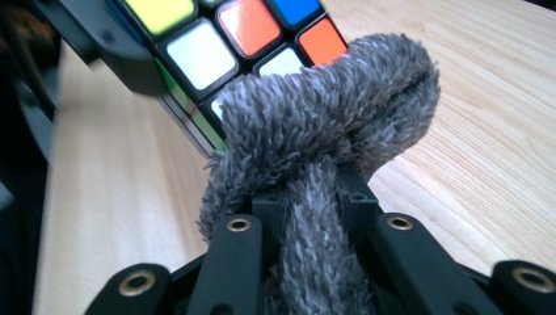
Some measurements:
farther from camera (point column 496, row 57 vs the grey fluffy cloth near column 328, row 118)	point column 496, row 57
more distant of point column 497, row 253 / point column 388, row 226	point column 497, row 253
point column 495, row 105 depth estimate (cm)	25.7
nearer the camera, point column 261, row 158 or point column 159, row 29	point column 261, row 158
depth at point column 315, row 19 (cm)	13.3
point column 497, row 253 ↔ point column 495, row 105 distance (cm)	15.2
